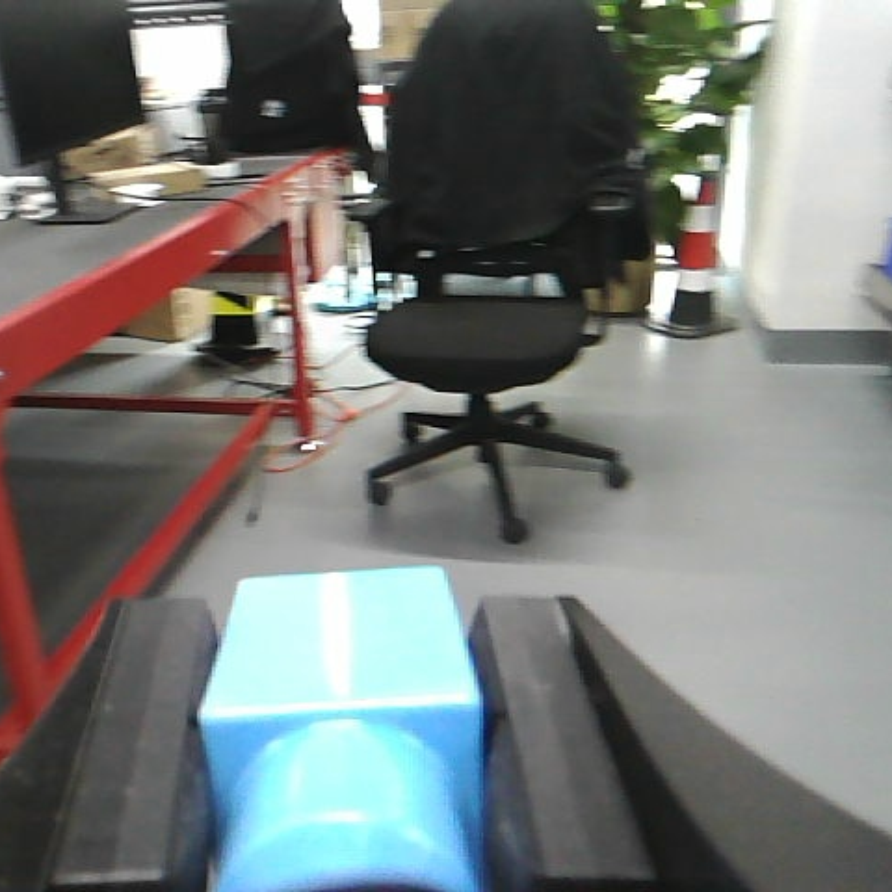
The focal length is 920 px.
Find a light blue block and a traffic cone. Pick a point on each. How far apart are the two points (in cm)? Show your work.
Light blue block: at (327, 800), depth: about 8.2 cm
Traffic cone: at (692, 316), depth: about 309.9 cm
Difference in the image plane: about 123.0 cm
Depth difference = 309.9 - 8.2 = 301.7 cm
Distance = sqrt(difference in the image plane^2 + depth difference^2) = sqrt(123.0^2 + 301.7^2) = 325.8 cm
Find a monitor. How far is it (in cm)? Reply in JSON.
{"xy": [64, 51], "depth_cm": 182.5}
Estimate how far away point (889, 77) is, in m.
2.427
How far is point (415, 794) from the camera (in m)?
0.084
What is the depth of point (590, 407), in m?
2.621
